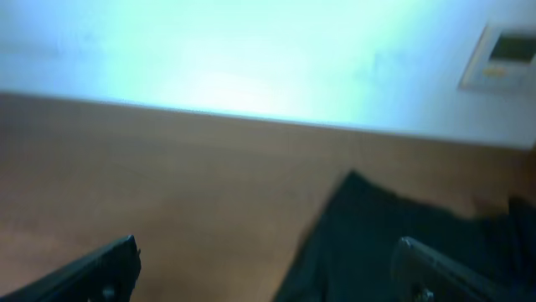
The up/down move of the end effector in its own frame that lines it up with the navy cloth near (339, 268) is 0.219 m down.
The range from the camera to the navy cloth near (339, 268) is 0.357 m.
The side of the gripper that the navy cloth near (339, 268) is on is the right.
